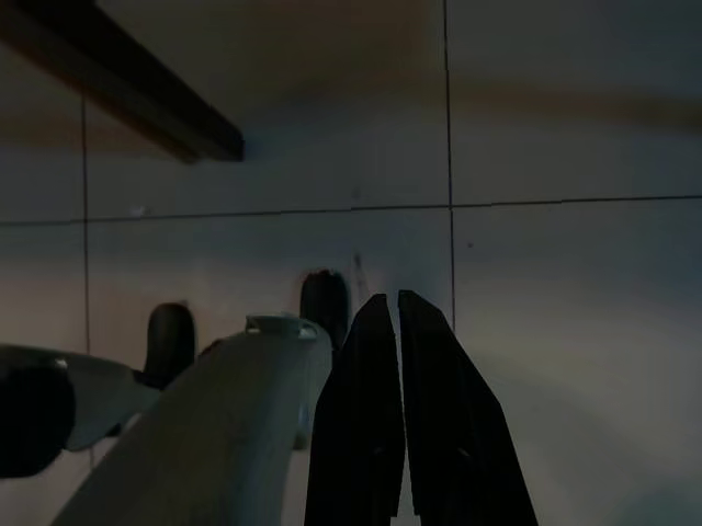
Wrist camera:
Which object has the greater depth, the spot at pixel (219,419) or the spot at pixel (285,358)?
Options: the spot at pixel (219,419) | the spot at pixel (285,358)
the spot at pixel (285,358)
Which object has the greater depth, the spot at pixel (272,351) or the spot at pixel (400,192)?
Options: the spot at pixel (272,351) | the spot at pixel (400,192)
the spot at pixel (400,192)
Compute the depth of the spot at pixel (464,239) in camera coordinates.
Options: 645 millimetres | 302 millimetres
645 millimetres
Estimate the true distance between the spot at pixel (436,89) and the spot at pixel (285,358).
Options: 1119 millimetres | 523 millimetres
523 millimetres
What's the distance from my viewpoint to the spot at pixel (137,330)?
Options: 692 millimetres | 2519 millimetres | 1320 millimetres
692 millimetres
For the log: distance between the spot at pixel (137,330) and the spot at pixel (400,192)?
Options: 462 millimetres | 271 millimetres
462 millimetres
